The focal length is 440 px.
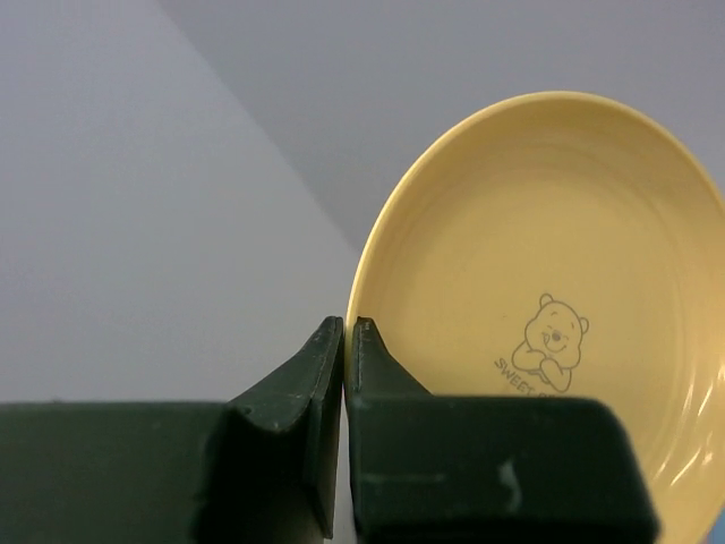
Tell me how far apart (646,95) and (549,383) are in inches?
16.23

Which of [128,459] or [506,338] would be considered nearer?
[128,459]

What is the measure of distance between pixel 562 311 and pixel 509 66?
1.212ft

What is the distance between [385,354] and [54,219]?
0.445 meters

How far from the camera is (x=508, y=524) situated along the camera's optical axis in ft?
0.095

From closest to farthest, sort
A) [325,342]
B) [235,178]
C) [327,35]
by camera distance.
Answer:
[325,342] < [327,35] < [235,178]

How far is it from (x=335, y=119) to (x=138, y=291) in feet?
1.045

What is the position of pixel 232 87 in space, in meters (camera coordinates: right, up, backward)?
(-0.173, 0.247, -0.573)

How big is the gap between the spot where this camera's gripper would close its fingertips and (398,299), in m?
0.036

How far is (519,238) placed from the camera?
20.1cm

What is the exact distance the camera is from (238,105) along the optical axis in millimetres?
590

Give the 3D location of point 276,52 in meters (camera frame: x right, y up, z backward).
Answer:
(-0.106, 0.270, -0.527)

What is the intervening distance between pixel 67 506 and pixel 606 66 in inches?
21.62

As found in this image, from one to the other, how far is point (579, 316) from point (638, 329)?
0.031m

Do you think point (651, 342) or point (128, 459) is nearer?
point (128, 459)

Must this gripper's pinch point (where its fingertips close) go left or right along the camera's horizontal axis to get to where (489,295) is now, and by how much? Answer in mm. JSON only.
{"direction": "right", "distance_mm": 61}

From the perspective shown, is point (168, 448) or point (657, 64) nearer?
point (168, 448)

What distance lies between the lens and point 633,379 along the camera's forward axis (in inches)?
8.18

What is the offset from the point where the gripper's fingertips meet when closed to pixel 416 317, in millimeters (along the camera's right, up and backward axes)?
(27, 0, -34)

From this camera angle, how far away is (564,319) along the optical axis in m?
0.202

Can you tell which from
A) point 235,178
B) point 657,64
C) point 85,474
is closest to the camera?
point 85,474

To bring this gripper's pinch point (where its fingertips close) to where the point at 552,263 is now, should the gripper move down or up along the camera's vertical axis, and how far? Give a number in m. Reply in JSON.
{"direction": "up", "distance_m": 0.023}

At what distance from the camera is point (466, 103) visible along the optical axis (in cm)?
51.6

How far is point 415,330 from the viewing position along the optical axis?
0.597ft

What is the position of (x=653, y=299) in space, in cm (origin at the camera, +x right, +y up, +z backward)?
(13.7, -1.0, -20.9)

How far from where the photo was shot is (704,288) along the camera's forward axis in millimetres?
204

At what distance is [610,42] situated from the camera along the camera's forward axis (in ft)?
1.419
